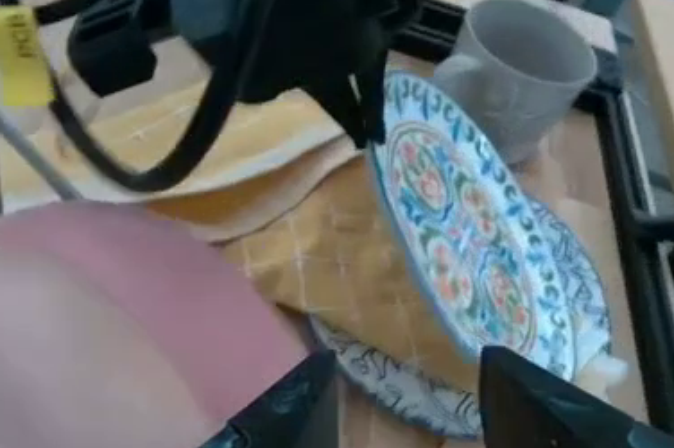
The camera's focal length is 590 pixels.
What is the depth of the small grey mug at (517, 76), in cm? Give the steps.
Real span ≈ 9.6 cm
Endpoints: (461, 32), (564, 114)
Apparent span = √((564 - 461)² + (114 - 32)²) = 132 px
Distance from the camera = focal length × real span / apparent span = 590 × 9.6 / 132 = 42.9 cm
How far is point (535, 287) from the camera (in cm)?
37.9
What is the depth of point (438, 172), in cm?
35.1
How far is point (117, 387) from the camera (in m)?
0.147
